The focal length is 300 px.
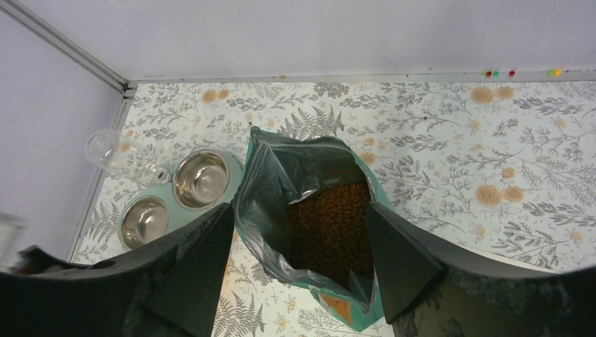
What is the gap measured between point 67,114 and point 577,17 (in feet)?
3.478

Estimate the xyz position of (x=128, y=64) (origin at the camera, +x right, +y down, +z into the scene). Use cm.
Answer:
(-44.7, -28.1, 78.4)

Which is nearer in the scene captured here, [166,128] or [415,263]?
[415,263]

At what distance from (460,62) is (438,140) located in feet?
0.561

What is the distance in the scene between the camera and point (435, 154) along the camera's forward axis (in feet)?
1.905

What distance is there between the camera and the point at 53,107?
0.718m

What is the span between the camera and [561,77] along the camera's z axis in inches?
22.52

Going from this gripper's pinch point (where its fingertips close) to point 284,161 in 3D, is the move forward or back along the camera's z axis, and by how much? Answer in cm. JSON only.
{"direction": "forward", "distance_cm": 14.3}

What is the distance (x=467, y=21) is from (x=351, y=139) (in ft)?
0.938

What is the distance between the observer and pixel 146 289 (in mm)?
68

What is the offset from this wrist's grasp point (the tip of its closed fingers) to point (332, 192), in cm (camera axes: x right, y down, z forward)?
(4.2, 0.9, 25.6)

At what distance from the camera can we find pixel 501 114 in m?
0.574

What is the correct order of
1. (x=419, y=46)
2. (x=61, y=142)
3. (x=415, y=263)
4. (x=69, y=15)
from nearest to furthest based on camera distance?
(x=415, y=263) < (x=419, y=46) < (x=69, y=15) < (x=61, y=142)

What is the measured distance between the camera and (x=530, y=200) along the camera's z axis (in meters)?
0.516

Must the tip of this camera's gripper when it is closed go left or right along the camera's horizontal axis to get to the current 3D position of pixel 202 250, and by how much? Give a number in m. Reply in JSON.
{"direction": "left", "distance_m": 0.033}

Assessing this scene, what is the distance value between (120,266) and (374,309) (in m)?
0.168

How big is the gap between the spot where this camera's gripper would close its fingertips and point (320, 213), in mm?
253

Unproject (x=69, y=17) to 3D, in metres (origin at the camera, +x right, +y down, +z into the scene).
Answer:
(-0.493, -0.331, 0.641)

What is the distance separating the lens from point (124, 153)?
53.8cm

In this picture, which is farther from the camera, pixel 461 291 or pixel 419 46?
pixel 419 46

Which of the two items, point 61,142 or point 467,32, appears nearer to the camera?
point 467,32

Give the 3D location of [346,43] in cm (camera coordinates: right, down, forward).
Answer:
(9.0, -25.5, 60.0)

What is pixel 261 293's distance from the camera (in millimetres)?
577

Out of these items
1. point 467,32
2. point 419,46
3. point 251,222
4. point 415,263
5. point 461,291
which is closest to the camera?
point 461,291

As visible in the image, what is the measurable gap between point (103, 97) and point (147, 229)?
0.438 m

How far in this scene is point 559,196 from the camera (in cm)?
50.7

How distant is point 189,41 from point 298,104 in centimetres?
27.6
